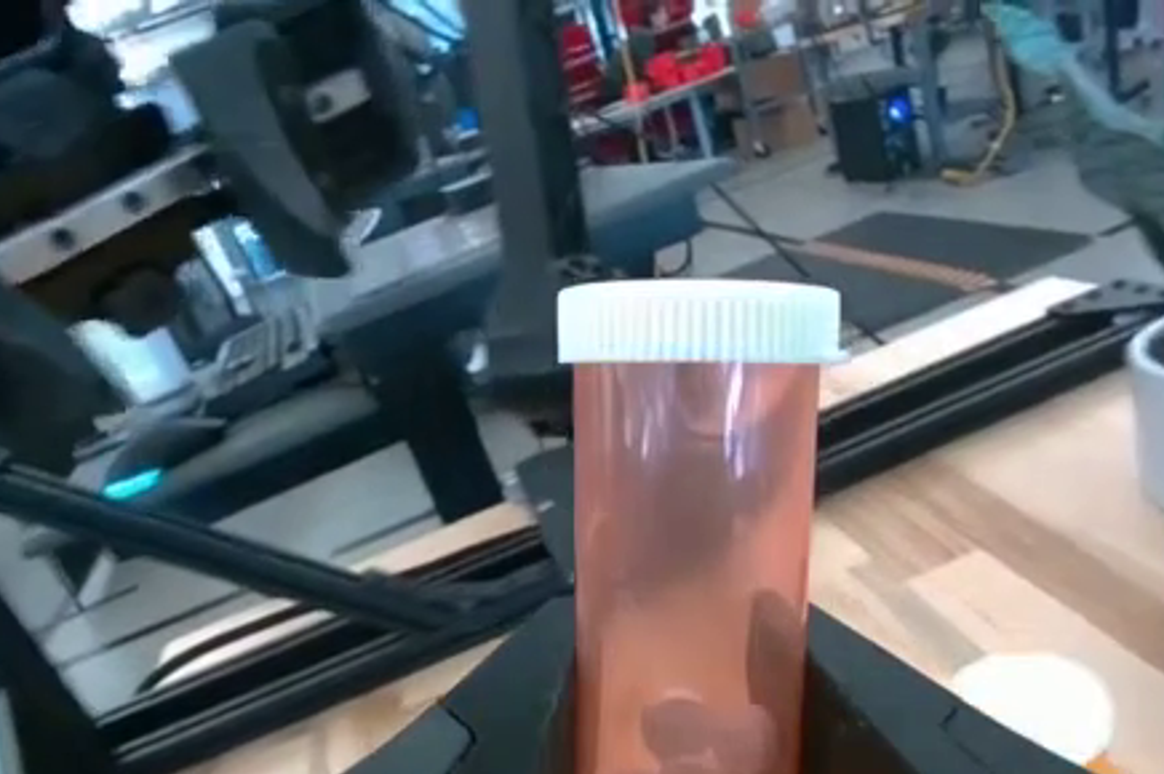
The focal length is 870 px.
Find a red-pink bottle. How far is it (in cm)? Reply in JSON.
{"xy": [692, 665], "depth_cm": 7.9}
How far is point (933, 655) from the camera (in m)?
0.385
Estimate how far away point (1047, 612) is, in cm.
38.4
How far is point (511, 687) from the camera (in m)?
0.078
